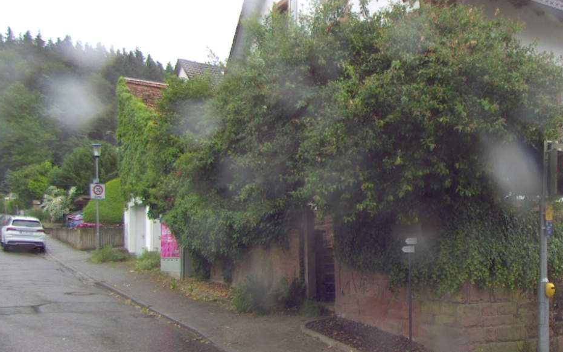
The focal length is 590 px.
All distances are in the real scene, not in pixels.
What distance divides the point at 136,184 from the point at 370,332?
11.6 metres

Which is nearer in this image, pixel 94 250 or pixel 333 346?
pixel 333 346

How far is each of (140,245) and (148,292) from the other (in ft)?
32.6

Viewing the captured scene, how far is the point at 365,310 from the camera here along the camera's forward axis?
9686 millimetres

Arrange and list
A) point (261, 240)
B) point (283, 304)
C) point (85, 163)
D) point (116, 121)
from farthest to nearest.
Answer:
point (85, 163)
point (116, 121)
point (261, 240)
point (283, 304)

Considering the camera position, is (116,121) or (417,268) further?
(116,121)

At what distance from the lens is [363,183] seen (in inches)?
299

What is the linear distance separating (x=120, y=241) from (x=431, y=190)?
18.7m

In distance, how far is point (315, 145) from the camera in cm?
796

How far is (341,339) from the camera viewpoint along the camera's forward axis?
8586 millimetres

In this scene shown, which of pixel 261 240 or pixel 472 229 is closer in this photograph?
pixel 472 229

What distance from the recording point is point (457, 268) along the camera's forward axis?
25.9 feet

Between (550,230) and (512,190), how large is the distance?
1.30 m

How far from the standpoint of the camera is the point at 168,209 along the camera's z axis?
50.6 feet

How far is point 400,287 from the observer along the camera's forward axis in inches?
354

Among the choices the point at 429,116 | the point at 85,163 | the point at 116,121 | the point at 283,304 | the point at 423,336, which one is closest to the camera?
the point at 429,116

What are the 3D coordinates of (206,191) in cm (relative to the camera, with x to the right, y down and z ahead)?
(-117, 24, 947)

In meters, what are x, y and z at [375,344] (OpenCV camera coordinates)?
(1.36, 2.34, 8.38)

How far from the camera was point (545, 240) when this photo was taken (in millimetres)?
9028

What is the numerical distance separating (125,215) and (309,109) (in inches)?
711

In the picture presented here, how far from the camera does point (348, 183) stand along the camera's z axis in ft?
25.1

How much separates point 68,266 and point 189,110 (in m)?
10.1

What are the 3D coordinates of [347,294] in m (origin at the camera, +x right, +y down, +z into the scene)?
(1.13, 1.96, 10.05)
